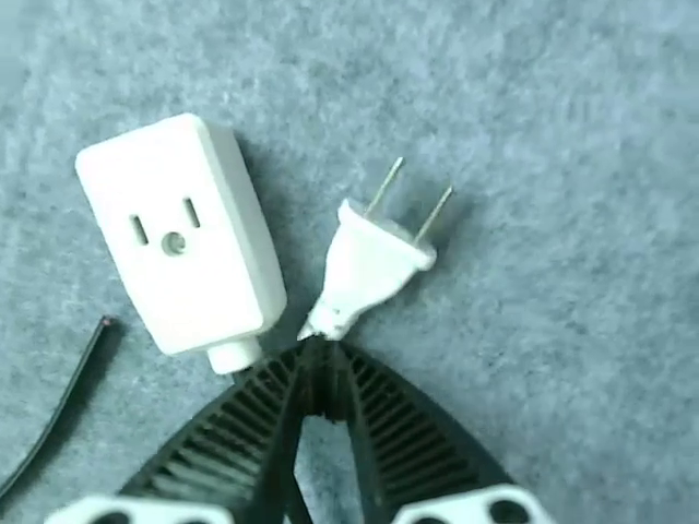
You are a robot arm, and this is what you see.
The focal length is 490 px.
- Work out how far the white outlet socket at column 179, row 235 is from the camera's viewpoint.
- 12.3 cm.
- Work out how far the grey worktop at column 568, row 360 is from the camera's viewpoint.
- 14.2 cm.
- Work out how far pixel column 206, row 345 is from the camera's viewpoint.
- 12.6 cm.
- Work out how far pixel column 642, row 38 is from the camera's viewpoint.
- 13.1 cm.
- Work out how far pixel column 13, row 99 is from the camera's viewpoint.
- 13.8 cm.
